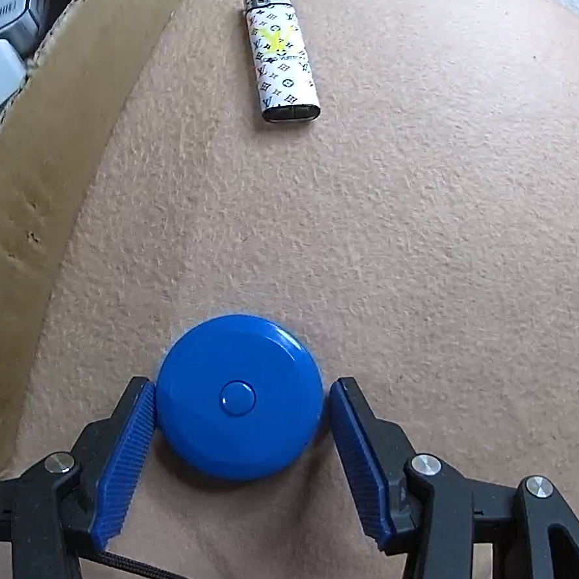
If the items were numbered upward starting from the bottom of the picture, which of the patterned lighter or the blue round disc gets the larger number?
the patterned lighter
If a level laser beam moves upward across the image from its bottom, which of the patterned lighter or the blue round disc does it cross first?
the blue round disc
